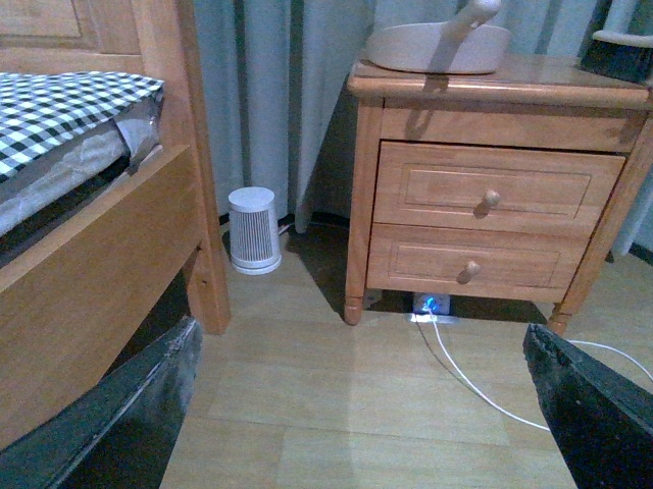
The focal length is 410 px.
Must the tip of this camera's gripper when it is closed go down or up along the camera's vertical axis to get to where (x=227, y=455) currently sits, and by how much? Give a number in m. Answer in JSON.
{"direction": "down", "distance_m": 0.298}

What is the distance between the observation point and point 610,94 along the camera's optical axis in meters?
0.573

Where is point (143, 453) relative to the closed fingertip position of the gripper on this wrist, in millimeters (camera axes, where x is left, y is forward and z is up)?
(45, -23, -18)

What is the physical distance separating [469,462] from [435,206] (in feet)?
1.355

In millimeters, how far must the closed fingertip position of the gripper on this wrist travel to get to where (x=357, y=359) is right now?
727

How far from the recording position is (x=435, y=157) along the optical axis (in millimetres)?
656

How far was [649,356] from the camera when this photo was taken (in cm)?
81.0

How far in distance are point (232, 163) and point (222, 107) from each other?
14.3 cm

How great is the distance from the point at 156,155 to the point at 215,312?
326mm

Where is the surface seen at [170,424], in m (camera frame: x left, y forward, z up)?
(0.034, 0.090, -0.039)

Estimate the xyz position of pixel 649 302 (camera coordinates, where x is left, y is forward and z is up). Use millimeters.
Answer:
(-769, 959, -123)

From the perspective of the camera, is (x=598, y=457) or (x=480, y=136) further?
(x=480, y=136)

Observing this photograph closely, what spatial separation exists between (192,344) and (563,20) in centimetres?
100.0

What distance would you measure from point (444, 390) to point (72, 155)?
0.675m

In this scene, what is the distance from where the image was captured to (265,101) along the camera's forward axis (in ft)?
3.095

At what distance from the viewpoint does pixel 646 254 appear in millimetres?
1118

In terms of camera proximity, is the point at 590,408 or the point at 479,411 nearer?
the point at 590,408

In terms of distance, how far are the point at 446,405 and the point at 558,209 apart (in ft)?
1.274

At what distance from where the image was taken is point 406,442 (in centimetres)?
65.4

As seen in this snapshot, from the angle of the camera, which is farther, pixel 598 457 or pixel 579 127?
pixel 579 127

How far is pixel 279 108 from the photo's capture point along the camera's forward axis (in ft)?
3.152

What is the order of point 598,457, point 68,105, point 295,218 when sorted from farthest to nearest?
1. point 295,218
2. point 68,105
3. point 598,457

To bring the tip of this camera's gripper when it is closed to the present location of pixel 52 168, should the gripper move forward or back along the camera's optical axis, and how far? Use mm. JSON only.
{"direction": "forward", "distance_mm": 275}

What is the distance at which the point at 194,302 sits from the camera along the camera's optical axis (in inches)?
30.21

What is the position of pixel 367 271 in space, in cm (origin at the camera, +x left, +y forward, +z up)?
(-8.1, 79.2, -4.1)

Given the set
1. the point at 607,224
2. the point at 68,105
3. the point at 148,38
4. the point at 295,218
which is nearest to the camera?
the point at 68,105

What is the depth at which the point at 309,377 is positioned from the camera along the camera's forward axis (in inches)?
29.95
